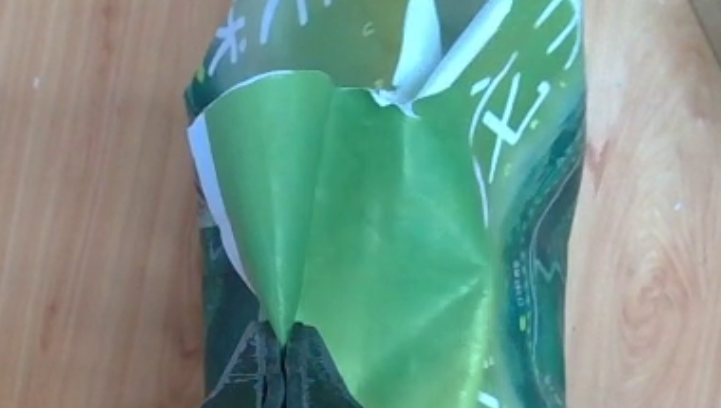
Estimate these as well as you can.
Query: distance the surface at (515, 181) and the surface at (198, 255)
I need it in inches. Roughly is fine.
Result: Close to 7 in.
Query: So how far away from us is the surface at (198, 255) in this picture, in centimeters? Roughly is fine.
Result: Approximately 38 cm.
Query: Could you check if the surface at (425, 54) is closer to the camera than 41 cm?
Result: yes
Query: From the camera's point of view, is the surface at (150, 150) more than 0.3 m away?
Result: yes
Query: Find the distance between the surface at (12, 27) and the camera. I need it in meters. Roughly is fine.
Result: Maybe 0.39 m.
